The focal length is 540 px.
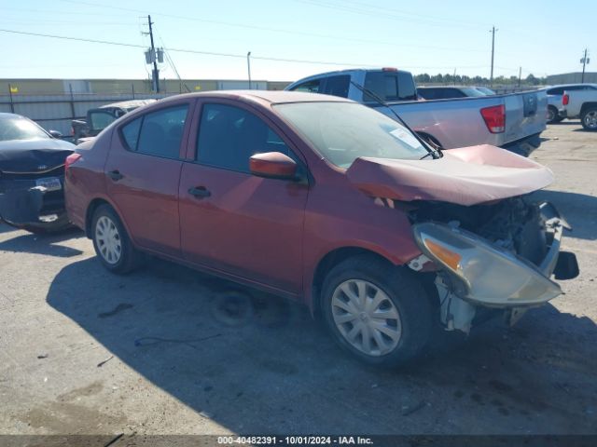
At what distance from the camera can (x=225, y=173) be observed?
164 inches

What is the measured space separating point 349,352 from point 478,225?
1.20m

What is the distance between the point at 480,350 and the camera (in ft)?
12.3

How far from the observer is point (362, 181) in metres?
3.32

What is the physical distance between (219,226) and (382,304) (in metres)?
1.45

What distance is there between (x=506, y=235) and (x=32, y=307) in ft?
12.8

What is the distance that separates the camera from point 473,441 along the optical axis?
9.21ft

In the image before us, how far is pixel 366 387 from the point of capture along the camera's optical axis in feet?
10.9

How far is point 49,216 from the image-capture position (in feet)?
22.5

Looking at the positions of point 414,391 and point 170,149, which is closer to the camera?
point 414,391

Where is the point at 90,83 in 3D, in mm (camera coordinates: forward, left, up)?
(49719, 18994, 12847)

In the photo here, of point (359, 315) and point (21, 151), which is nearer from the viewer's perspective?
point (359, 315)

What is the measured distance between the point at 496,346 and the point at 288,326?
1520 millimetres

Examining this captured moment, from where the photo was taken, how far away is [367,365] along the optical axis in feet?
11.5

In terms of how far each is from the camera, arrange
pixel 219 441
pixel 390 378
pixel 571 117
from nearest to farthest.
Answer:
pixel 219 441 → pixel 390 378 → pixel 571 117

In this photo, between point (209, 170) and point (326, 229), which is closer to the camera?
point (326, 229)

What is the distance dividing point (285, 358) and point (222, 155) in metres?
1.63

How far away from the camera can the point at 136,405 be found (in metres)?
3.22

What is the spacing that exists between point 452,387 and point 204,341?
1773 millimetres

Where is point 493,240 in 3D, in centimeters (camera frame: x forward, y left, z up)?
(346, -125, -11)

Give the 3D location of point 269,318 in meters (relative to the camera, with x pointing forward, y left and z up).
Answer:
(4.36, 0.24, -0.76)

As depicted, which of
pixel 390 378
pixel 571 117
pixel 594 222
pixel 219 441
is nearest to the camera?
pixel 219 441

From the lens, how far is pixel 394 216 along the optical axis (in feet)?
10.9
